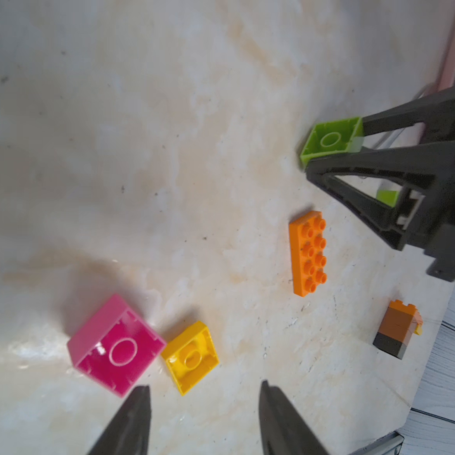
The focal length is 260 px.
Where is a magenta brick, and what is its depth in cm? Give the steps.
Location: (114, 346)
Edges: (87, 321), (141, 374)
Size in the image = sqrt((141 - 87)^2 + (374 - 321)^2) = 76 px
Actual size ≈ 3.6 cm
Distance from the camera = focal length * actual size / size in the image = 260 * 3.6 / 76 = 12.3 cm
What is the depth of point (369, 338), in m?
0.36
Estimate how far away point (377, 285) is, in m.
0.34
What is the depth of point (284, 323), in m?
0.23
